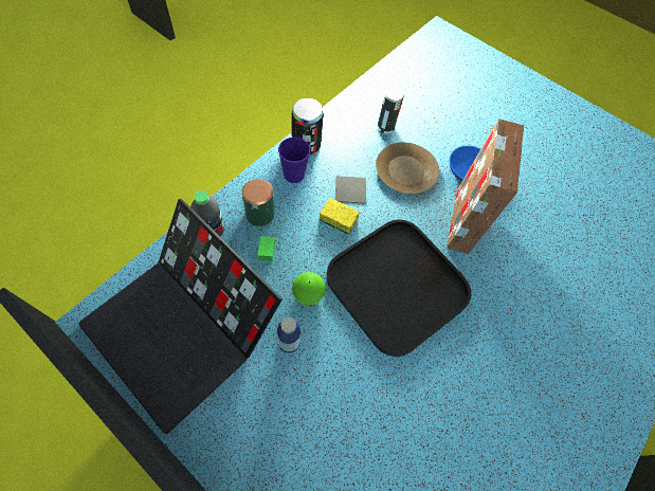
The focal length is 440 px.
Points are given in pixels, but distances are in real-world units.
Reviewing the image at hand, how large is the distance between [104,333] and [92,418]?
93.5 cm

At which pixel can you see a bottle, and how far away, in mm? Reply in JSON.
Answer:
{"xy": [289, 335], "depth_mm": 884}

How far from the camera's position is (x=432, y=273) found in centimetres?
108.8

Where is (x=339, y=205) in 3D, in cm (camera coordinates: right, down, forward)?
(3.1, -10.2, 112.3)

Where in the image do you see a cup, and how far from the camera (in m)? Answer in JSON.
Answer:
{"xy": [294, 153], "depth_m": 1.168}

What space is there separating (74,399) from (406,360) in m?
1.383

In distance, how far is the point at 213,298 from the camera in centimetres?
96.1

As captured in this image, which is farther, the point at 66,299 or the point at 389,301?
the point at 66,299

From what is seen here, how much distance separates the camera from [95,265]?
1947mm

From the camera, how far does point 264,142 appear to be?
7.637ft

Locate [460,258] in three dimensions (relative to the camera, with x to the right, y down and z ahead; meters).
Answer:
(0.338, 0.033, 1.116)

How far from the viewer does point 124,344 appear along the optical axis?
95.0 cm

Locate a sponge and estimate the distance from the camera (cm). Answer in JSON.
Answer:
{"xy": [339, 216], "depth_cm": 110.9}

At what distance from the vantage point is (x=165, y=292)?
3.307 ft

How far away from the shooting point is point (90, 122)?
7.578ft

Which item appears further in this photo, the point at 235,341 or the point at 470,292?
the point at 470,292

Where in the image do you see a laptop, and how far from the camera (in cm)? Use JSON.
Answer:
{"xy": [183, 321], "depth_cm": 98.1}

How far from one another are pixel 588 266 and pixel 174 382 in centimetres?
103.8

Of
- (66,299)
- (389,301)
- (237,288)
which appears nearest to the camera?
(237,288)

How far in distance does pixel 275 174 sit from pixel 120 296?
495mm

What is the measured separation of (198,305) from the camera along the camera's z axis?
39.34 inches
